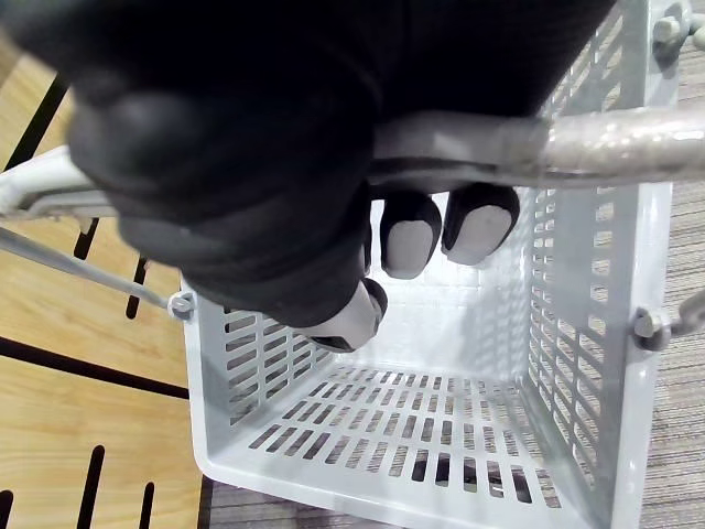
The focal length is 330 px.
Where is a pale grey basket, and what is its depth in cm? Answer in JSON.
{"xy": [496, 405], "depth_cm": 32.1}
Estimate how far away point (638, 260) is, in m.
0.163
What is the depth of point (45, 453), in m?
0.355
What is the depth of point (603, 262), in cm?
19.0
